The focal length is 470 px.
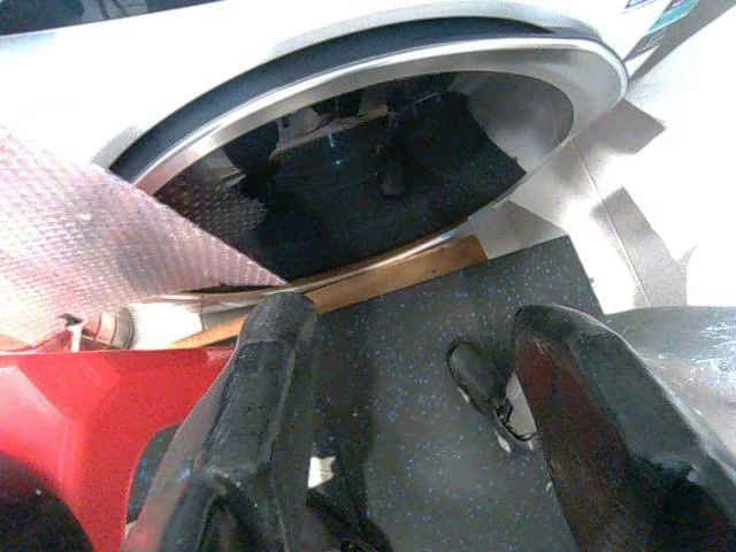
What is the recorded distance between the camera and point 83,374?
27.4 centimetres

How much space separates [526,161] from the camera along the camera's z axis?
52.0 centimetres

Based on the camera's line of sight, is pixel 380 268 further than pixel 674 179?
Yes

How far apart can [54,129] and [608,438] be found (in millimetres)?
255

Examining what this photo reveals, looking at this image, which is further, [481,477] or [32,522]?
[481,477]

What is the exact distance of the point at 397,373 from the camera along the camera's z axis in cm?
70.8

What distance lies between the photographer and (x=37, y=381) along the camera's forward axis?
25.5 centimetres

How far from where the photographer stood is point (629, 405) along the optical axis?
0.207 ft

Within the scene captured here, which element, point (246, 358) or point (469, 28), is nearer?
point (246, 358)

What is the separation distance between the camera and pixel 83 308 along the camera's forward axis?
37.6cm

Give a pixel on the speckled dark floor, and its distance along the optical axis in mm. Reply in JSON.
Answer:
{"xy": [403, 346], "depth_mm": 718}

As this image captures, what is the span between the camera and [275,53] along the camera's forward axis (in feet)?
0.730

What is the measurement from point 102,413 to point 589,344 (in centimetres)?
29.0

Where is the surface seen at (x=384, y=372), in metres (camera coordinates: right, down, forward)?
(0.021, 0.148, 0.708)

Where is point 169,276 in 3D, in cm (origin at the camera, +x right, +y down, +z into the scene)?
(-15.9, 0.2, 36.7)

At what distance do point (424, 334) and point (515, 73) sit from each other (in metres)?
0.496

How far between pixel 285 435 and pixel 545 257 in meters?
0.756

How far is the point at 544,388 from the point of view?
8.8 cm
